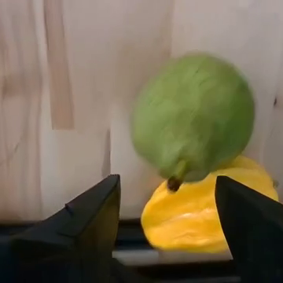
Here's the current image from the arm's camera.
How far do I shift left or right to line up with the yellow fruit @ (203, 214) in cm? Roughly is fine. 3 cm right.
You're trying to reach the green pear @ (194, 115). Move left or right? Right.
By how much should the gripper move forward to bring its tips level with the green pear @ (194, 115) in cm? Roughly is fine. 4 cm.
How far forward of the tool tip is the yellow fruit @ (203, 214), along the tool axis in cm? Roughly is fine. 6 cm.
